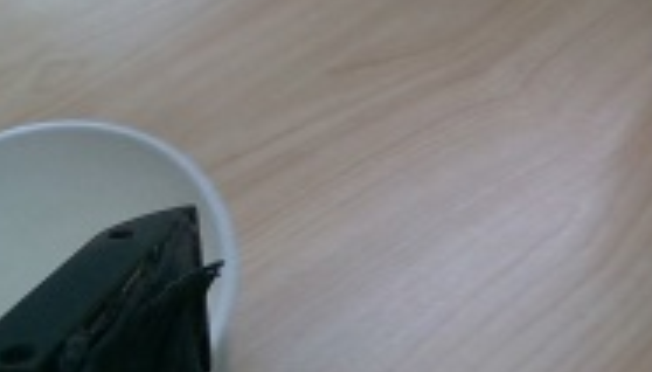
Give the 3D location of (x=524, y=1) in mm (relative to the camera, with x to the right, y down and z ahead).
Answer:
(81, -74, 305)

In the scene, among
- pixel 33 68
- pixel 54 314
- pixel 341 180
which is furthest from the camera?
pixel 33 68

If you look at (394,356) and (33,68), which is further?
(33,68)

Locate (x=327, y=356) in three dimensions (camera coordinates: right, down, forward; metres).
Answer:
(0.001, 0.051, 0.227)

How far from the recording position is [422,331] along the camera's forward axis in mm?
231

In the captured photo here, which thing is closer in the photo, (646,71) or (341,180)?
(341,180)

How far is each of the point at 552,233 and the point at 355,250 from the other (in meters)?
0.066

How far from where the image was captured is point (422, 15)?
30.0cm

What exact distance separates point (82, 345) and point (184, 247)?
2.6cm

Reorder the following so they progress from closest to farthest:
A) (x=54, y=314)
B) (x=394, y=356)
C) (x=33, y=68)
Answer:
1. (x=54, y=314)
2. (x=394, y=356)
3. (x=33, y=68)

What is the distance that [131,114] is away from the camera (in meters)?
0.274

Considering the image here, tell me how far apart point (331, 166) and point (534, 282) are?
0.079 m

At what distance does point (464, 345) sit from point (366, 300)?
0.034 m

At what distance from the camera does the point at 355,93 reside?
279 millimetres

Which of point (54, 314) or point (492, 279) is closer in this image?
point (54, 314)

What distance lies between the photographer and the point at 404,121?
0.897 ft

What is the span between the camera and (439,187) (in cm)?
25.9

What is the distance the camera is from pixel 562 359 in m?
0.225

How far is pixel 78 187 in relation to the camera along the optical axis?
18.0 centimetres

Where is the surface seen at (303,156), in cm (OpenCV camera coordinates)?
(-0.7, -1.0, 26.5)

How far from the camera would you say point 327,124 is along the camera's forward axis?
0.272 meters

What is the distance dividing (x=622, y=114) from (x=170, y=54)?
16.7 centimetres

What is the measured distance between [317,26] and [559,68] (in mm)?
94
